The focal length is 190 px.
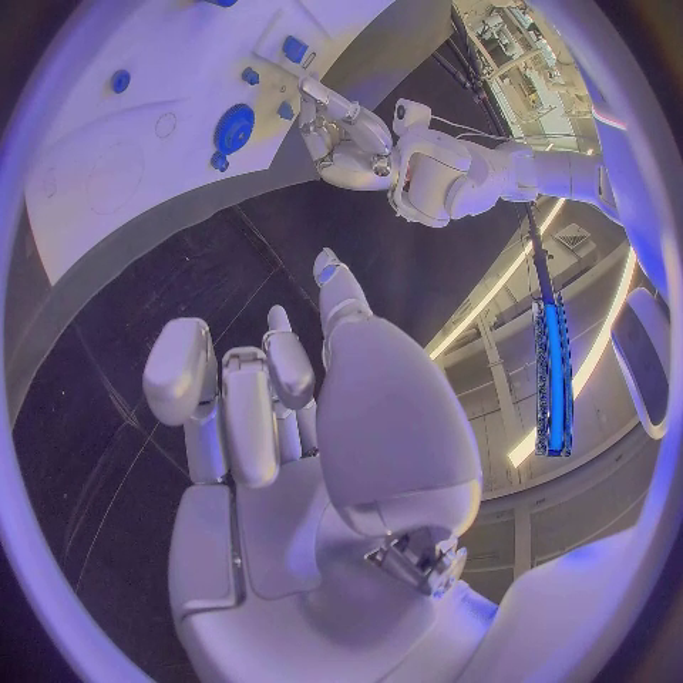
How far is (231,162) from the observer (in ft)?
0.73

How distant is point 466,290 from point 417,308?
0.38m

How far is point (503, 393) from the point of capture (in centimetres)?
170.5

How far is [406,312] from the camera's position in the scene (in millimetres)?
1162

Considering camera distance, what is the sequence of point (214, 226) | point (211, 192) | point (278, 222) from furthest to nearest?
1. point (278, 222)
2. point (214, 226)
3. point (211, 192)

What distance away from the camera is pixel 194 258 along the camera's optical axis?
60.2cm

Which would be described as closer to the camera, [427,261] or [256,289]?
[256,289]

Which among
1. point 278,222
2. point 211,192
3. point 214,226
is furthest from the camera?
point 278,222

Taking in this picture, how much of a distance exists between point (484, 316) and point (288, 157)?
3104 mm

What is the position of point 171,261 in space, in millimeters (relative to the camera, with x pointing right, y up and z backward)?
(-613, 240, -542)

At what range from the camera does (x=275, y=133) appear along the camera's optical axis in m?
0.25

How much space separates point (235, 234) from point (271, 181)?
0.45m

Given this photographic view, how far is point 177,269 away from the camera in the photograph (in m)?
0.56

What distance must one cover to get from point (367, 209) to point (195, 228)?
79.7 cm

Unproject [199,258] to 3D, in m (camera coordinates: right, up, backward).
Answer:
(-0.530, 0.260, -0.619)

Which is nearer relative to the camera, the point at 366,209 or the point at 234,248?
the point at 234,248

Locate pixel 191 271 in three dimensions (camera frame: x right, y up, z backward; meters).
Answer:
(-0.550, 0.215, -0.597)

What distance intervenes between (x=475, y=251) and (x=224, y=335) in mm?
1465

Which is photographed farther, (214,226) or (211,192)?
(214,226)

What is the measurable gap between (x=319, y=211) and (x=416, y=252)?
570mm

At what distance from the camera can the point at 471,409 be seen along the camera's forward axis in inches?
93.66

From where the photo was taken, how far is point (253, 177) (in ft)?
1.02

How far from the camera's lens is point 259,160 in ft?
0.92
